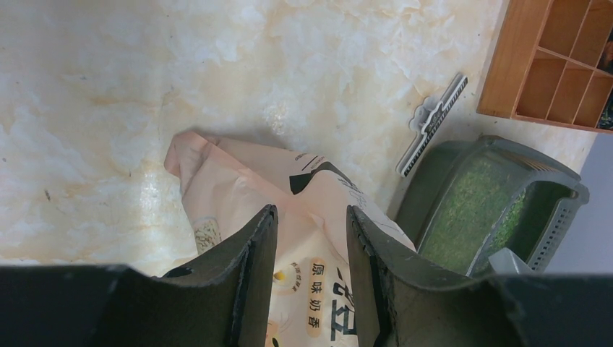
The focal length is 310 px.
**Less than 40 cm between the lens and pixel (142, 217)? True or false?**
True

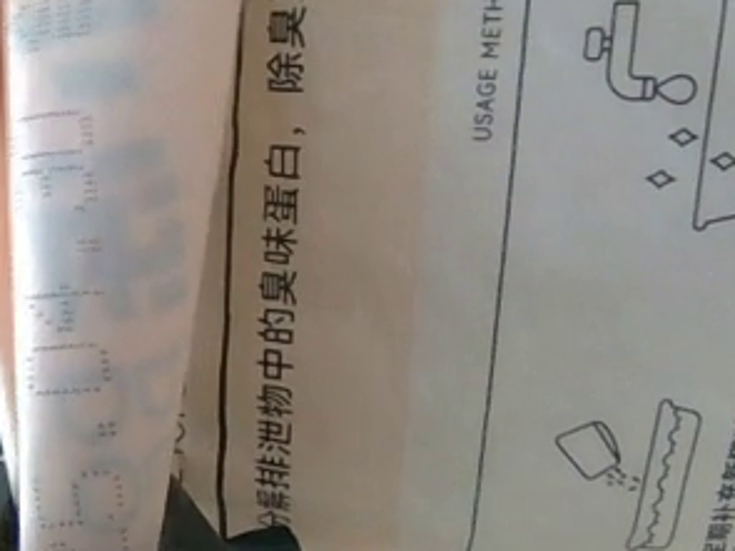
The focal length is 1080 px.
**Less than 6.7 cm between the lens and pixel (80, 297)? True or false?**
False

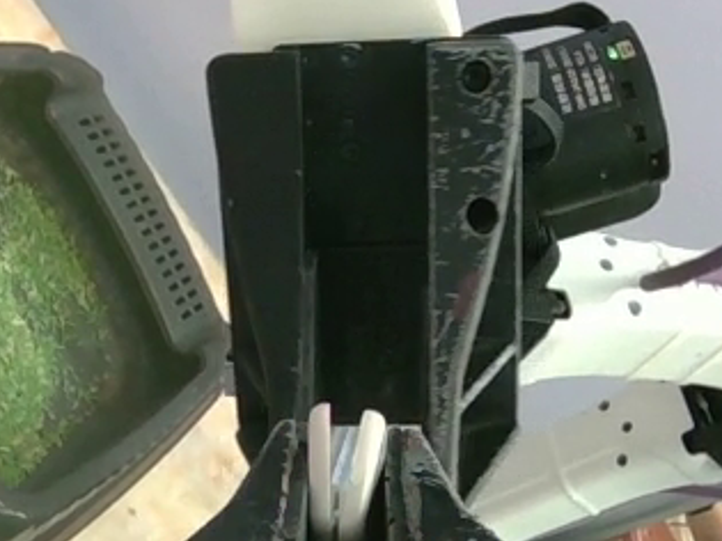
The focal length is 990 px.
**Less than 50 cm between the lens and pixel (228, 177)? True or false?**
True

